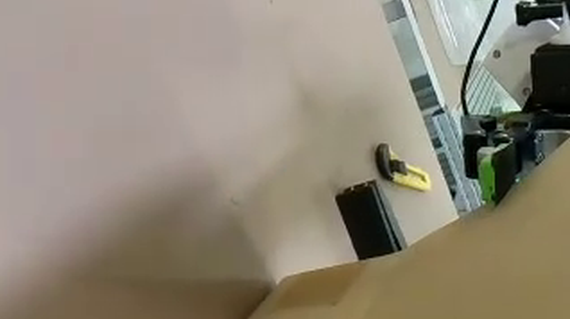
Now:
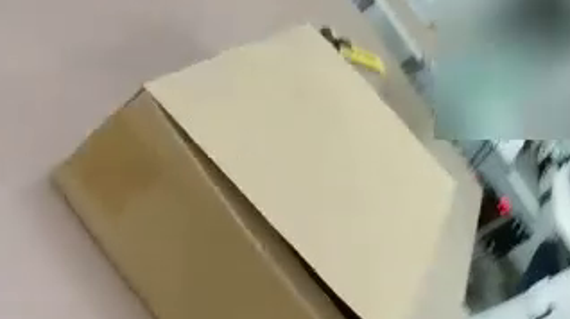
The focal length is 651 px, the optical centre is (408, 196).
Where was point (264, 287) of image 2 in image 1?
out of view
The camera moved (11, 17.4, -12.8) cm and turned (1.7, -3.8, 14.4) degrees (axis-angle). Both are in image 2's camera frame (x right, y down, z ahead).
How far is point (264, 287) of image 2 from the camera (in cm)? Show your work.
Match in image 1: out of view, so can't triangulate
Depth by eye ≈ 31.2 cm
